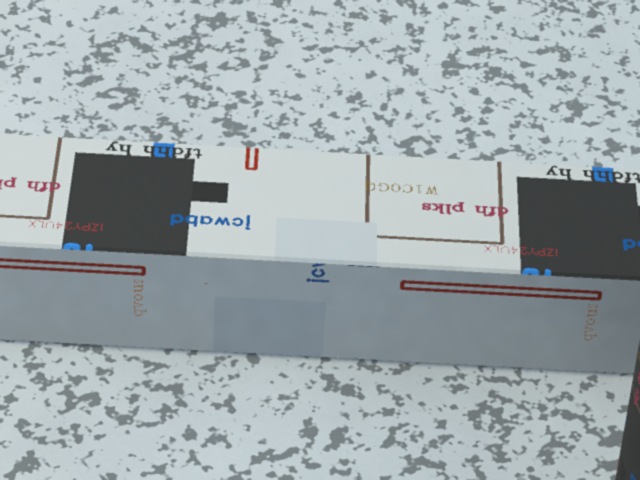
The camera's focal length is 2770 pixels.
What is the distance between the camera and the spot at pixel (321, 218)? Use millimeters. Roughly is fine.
723 mm
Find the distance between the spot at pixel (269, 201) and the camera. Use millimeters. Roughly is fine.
727 mm
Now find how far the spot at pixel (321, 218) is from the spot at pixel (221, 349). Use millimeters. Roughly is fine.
44 mm
